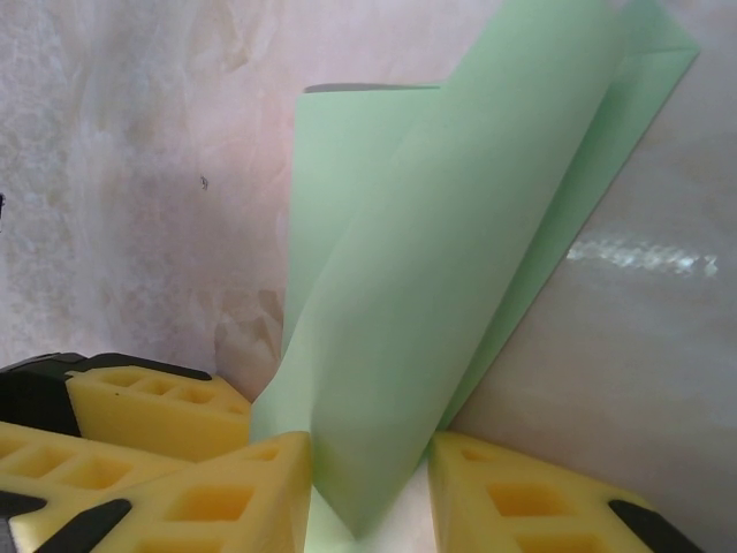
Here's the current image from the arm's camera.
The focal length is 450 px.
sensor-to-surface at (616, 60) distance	0.064 meters
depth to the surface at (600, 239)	0.071 meters
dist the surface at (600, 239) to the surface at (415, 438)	0.051 meters
